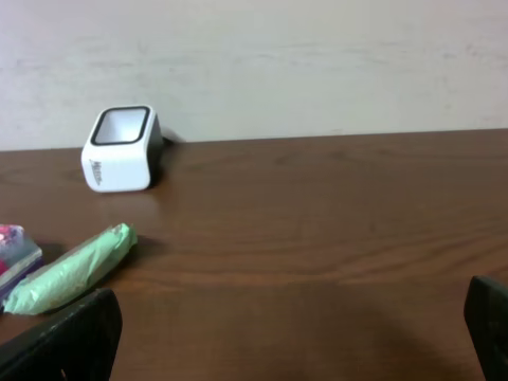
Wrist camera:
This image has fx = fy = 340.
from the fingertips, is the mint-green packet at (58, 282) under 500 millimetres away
yes
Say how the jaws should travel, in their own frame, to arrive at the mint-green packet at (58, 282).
192 millimetres left, then 120 millimetres down, then 156 millimetres forward
